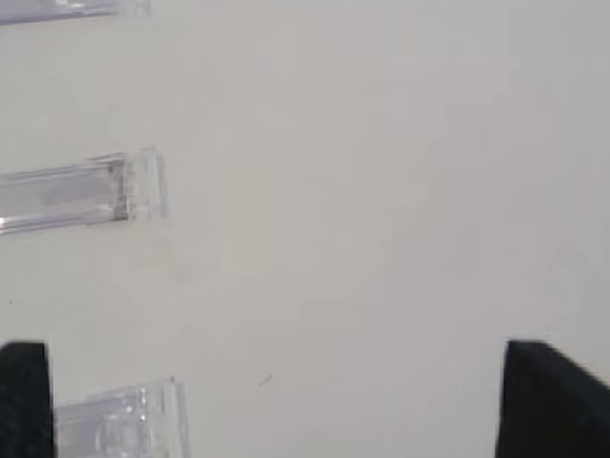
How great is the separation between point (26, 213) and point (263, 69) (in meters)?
0.141

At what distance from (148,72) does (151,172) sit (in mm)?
68

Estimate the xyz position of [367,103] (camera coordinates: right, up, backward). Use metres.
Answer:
(0.031, 0.062, -0.416)

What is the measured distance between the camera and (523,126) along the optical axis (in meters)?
0.413

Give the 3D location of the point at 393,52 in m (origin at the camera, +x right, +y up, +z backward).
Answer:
(0.046, 0.093, -0.440)

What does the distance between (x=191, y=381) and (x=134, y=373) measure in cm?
2.2

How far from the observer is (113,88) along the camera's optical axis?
0.411 m

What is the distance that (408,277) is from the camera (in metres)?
0.353

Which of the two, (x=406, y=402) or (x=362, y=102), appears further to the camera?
(x=362, y=102)

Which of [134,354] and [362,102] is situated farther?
[362,102]

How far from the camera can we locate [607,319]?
34.8cm

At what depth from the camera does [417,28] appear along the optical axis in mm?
452

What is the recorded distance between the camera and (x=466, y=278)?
13.98 inches

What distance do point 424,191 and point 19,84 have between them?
0.669ft

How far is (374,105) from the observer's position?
0.416 m

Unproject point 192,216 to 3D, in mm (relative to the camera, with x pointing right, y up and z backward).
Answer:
(-49, 5, -365)

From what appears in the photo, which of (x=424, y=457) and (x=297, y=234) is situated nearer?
(x=424, y=457)

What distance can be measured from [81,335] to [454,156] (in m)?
0.189

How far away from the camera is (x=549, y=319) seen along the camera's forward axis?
1.137 feet

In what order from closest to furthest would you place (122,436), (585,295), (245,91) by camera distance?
(122,436)
(585,295)
(245,91)

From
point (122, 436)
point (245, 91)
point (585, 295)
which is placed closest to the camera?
point (122, 436)

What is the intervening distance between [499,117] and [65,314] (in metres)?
0.227

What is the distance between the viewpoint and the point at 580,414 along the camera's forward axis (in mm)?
97
